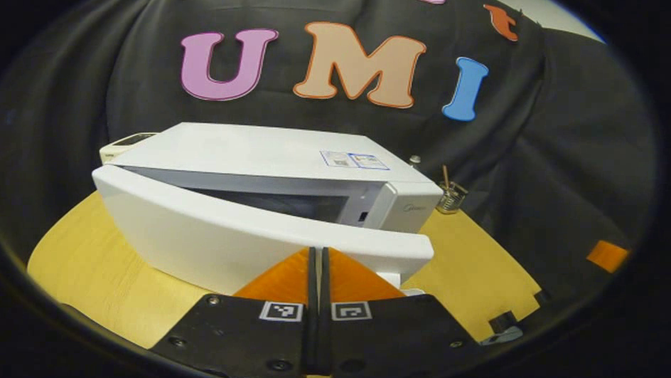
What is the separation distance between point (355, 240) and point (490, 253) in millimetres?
608

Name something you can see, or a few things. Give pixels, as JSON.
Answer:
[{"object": "microwave door", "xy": [233, 233]}]

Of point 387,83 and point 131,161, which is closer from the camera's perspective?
point 131,161

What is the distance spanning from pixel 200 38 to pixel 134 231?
631 millimetres

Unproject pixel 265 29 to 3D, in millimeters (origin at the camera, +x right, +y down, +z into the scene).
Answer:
(-182, -485, 448)

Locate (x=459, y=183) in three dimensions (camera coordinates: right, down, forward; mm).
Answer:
(468, -14, 767)

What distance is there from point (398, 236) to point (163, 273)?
0.37 metres

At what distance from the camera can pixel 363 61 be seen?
52.8 centimetres

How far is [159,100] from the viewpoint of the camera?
0.51m

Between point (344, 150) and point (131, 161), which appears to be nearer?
point (131, 161)

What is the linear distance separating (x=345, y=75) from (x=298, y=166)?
0.43 metres

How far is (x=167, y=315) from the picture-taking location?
21.1 centimetres

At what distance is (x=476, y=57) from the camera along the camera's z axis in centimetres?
53.4

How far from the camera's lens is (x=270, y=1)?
1.301 feet

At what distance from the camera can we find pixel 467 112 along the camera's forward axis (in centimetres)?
64.5

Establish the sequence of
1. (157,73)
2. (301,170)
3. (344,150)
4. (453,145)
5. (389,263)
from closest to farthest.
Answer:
1. (389,263)
2. (301,170)
3. (344,150)
4. (157,73)
5. (453,145)

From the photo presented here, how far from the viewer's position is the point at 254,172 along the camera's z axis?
9.03 inches

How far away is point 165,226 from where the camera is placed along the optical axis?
15.8 cm
